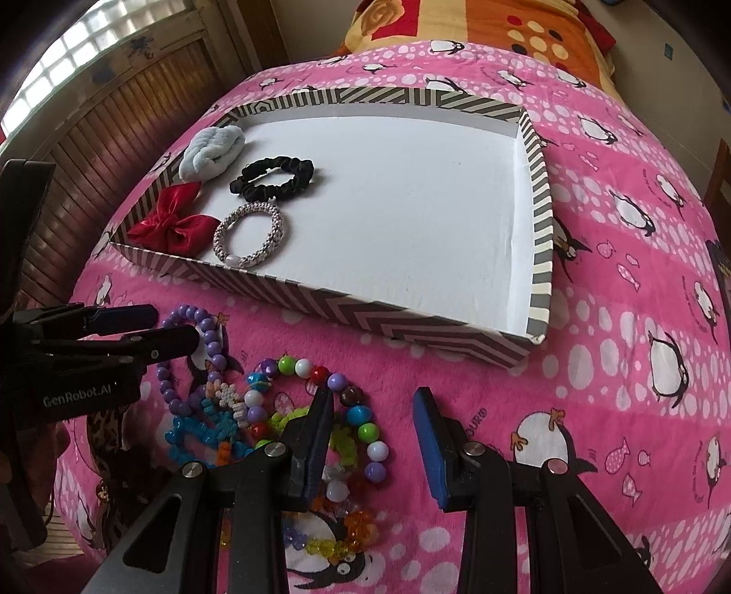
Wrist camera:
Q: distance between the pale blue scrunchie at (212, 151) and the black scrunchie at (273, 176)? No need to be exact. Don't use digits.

eight centimetres

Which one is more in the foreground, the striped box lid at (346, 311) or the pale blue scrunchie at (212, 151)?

the striped box lid

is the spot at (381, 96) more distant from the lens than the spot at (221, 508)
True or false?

true

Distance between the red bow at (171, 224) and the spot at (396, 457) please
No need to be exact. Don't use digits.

twenty-three centimetres

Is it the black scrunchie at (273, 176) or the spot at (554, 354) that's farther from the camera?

the black scrunchie at (273, 176)

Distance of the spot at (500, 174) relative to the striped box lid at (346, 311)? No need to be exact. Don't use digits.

sixteen centimetres

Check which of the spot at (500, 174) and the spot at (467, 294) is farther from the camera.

the spot at (500, 174)

